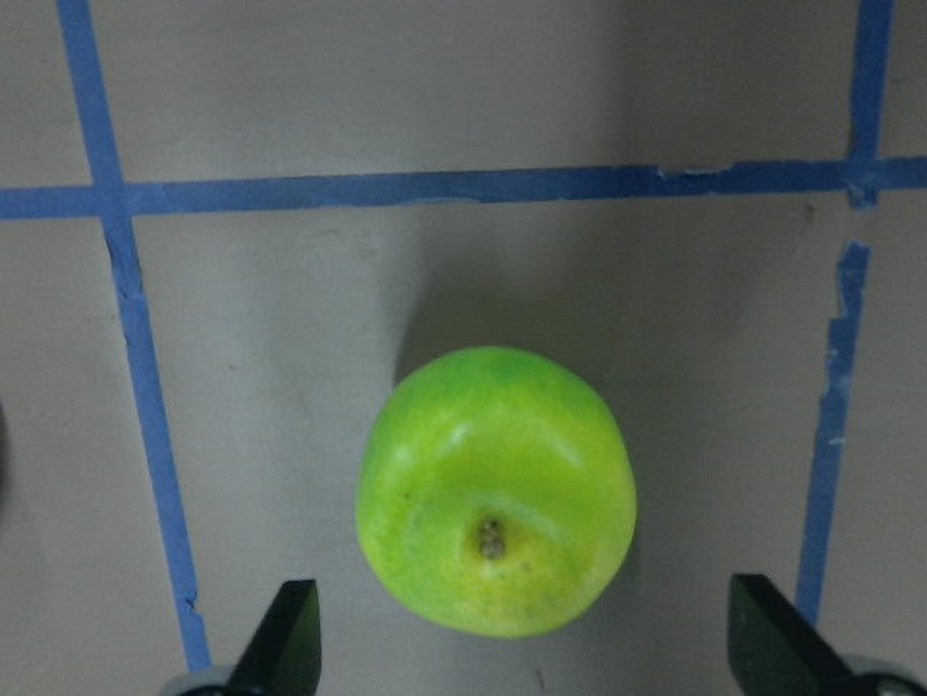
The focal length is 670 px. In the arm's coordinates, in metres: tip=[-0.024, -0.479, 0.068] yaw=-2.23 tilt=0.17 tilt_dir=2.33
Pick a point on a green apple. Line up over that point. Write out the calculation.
Green apple: at (494, 492)
Where the gripper would land: (516, 548)
Error right in the image: about -0.006 m
Error up in the image: about 0.016 m
Image right, in the arm's axes = (cos(yaw), sin(yaw)) = (cos(-2.23), sin(-2.23)) = (-0.612, -0.790)
Image up, in the arm's axes = (-sin(yaw), cos(yaw)) = (0.790, -0.612)
Move = error right * image right + error up * image up = -0.006 * (-0.612, -0.790) + 0.016 * (0.790, -0.612) = (0.016, -0.005) m
New position = tip + move = (-0.024, -0.479) + (0.016, -0.005) = (-0.008, -0.484) m
Length of the move = sqrt(0.016^2 + (-0.005)^2) = 0.017 m
Lined up to begin with (within 0.02 m)? 0.017 < 0.02, so yes
